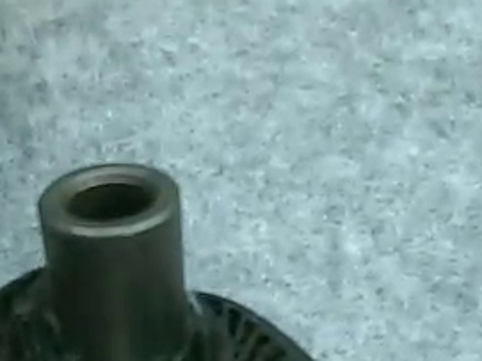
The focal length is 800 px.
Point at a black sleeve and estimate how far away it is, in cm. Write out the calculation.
Pixel: (109, 274)
Edges: (51, 310), (188, 295)
Span in the image = sqrt((188 - 51)^2 + (310 - 295)^2) = 138 px
Actual span ≈ 1.9 cm
Depth = focal length * actual span / span in the image = 800 * 1.9 / 138 = 11.0 cm
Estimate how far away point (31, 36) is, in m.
0.175
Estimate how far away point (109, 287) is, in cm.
10.2
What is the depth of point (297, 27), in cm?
17.6
